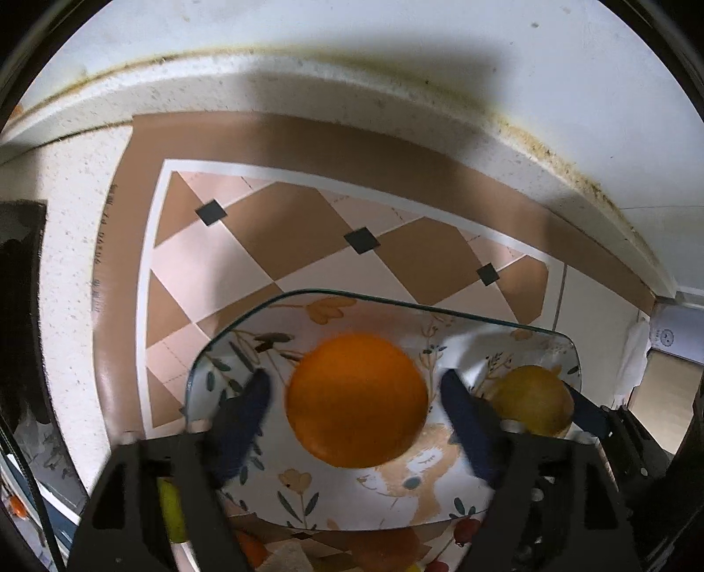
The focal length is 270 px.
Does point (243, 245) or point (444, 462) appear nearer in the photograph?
point (243, 245)

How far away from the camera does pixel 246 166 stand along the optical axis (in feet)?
0.353

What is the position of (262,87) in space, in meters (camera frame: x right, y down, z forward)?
(-0.037, -0.085, 0.079)

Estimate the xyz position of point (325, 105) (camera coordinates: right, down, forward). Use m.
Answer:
(-0.012, -0.081, 0.091)

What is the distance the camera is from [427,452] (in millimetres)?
135

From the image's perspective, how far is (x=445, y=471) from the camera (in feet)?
0.458

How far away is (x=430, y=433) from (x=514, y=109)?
0.166m

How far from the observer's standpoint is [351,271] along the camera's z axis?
0.122 meters

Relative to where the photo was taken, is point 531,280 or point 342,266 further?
point 531,280

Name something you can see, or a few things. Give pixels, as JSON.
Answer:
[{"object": "glass plate", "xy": [247, 326]}, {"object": "white packet", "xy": [673, 335]}, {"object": "orange", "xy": [357, 398]}]

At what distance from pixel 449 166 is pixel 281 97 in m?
0.089

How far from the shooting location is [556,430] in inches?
4.14

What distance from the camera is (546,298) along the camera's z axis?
0.147m

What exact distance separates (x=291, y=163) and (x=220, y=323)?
81 mm

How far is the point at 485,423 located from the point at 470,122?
4.45 inches

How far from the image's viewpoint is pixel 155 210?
0.101 meters

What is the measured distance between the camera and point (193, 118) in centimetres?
9.6
